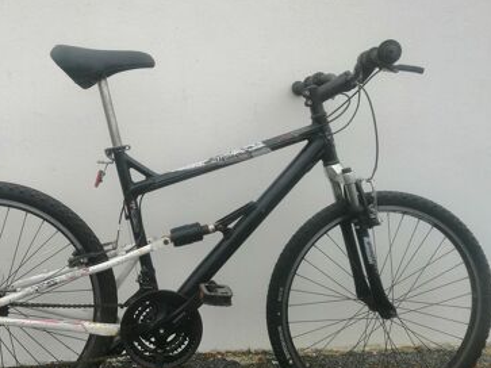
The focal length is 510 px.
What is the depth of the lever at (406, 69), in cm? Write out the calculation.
Edge pixels: (387, 69), (424, 71)
True span ≈ 8.6 cm
Span in pixels = sqrt((424 - 387)^2 + (71 - 69)^2) = 37 px
Depth = focal length * true span / span in pixels = 510 * 8.6 / 37 = 118.5 cm
